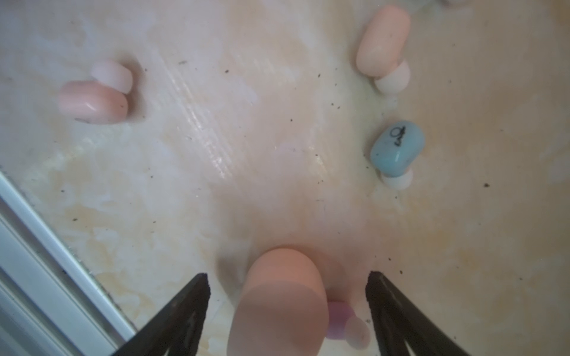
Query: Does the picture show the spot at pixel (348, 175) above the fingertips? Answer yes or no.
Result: yes
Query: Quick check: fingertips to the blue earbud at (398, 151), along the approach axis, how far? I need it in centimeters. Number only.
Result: 1.0
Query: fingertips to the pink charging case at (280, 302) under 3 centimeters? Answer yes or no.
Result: yes
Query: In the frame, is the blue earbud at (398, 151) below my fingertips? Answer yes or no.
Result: no
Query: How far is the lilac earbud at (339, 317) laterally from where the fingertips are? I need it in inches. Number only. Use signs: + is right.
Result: +1.1
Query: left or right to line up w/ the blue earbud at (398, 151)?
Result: right
